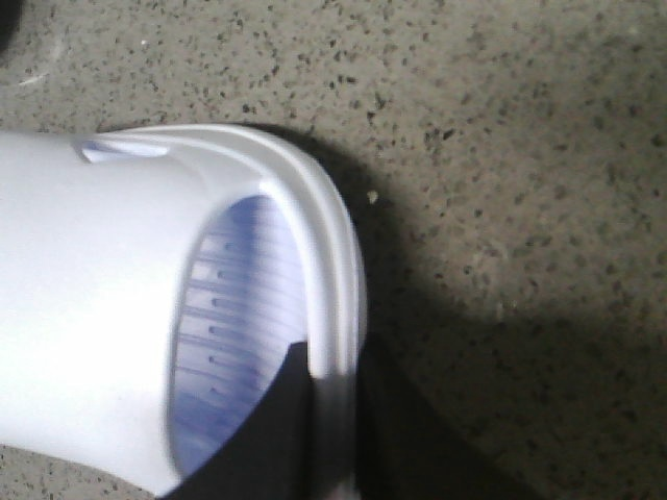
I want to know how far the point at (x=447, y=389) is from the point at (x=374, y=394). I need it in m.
0.049 m

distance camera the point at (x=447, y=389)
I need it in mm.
130 mm

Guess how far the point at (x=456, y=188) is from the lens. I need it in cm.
13.1 cm

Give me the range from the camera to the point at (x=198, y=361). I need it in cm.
13.7 cm

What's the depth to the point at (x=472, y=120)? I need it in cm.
13.0 cm

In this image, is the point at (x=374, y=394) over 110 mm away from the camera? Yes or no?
no

